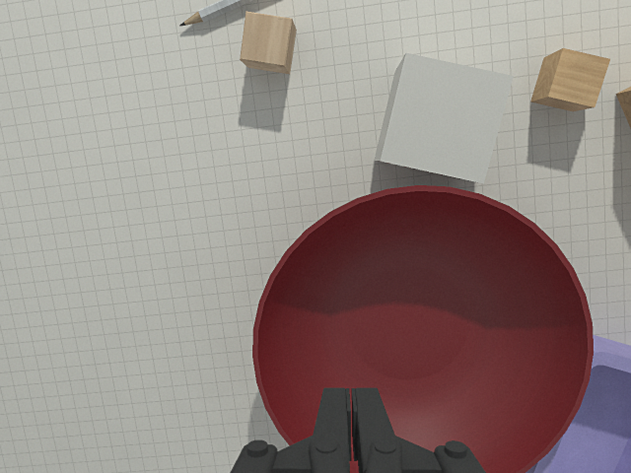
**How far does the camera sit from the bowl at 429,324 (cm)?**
31.0 cm

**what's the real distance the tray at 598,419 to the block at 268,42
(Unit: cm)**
31.1 cm

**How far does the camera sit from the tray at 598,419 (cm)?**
31.5 cm

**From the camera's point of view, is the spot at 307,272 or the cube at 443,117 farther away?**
the spot at 307,272

